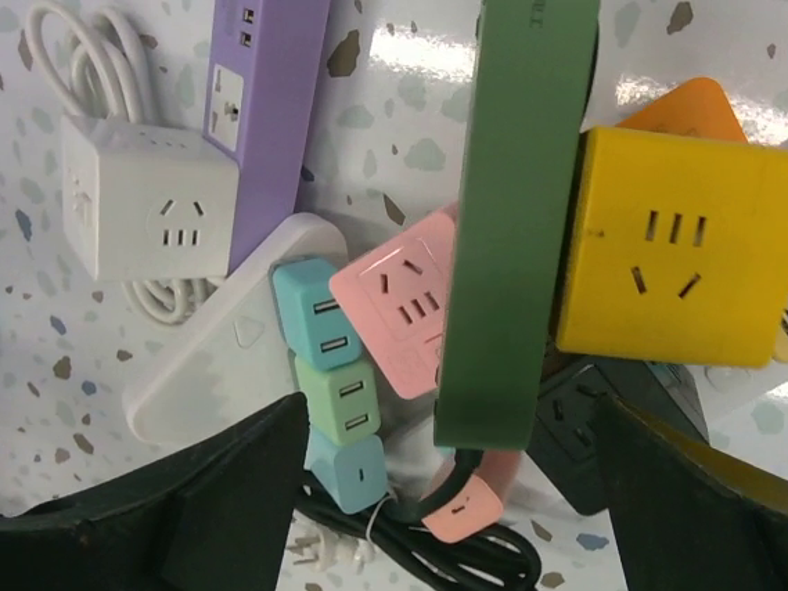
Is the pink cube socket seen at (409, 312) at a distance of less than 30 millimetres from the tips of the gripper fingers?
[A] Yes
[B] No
[B] No
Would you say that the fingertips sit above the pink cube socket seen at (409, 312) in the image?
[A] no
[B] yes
[A] no
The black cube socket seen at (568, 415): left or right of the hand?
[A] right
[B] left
[A] right
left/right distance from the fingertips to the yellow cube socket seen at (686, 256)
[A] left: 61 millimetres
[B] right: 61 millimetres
[B] right: 61 millimetres
